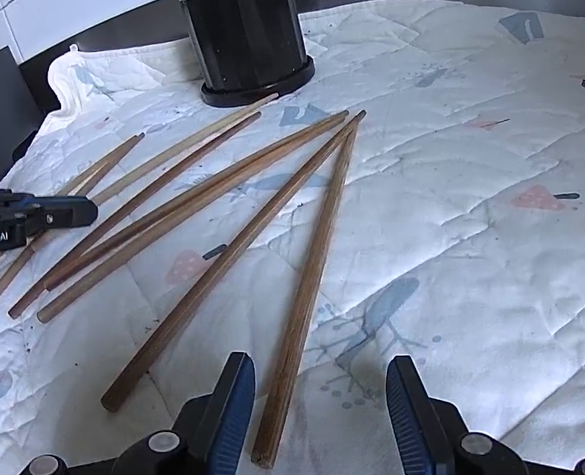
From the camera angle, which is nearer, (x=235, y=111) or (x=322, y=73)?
(x=235, y=111)

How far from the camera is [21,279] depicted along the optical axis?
238 millimetres

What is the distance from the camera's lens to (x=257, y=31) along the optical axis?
0.32m

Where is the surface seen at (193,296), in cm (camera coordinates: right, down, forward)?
(-4.5, 2.6, 18.1)

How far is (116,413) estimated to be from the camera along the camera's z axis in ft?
0.48

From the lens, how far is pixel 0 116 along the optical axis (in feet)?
1.39

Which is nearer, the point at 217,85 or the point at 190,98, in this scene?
the point at 217,85

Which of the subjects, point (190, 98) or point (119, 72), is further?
point (119, 72)

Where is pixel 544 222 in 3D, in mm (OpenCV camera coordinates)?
(116, -8, 164)

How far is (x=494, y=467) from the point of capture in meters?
0.06

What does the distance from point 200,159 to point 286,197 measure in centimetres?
9.8

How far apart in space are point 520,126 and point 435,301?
163mm

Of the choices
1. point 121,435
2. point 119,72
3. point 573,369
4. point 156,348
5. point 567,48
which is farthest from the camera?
point 119,72

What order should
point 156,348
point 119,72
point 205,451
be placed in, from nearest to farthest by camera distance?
point 205,451
point 156,348
point 119,72

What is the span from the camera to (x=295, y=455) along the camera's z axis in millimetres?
118

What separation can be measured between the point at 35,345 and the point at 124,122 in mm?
297

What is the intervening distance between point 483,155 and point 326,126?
111mm

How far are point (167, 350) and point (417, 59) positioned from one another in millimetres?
342

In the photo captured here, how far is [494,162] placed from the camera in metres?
0.21

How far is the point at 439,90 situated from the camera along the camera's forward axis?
0.30 meters

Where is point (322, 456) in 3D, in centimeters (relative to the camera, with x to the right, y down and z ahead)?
(0.9, 6.8, 11.5)

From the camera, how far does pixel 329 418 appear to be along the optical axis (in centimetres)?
12.5

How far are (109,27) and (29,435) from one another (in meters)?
0.49
